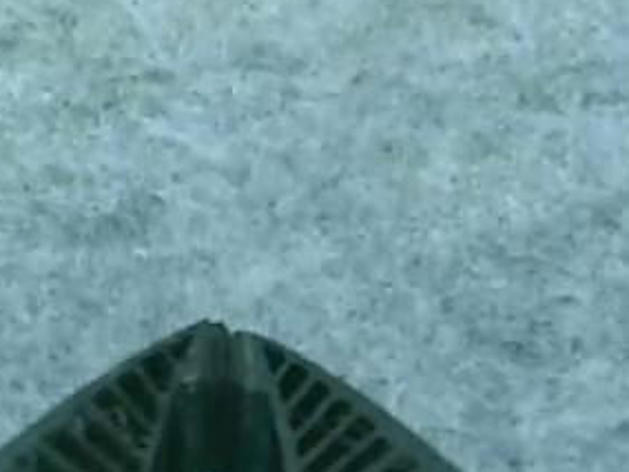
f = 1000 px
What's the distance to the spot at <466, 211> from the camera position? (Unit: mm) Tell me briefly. In this image, the depth of the spot at <466, 211> is roughly 164 mm.
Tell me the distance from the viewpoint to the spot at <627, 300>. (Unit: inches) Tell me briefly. The spot at <627, 300> sits 6 in from the camera.
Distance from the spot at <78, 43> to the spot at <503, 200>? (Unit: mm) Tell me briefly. The distance separating the spot at <503, 200> and the spot at <78, 43> is roughly 77 mm.
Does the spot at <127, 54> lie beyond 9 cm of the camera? yes
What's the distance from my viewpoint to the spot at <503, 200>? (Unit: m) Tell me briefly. The depth of the spot at <503, 200> is 0.16 m.
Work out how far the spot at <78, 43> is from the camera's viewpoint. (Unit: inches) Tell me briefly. The range from the camera to the spot at <78, 43> is 7 in.
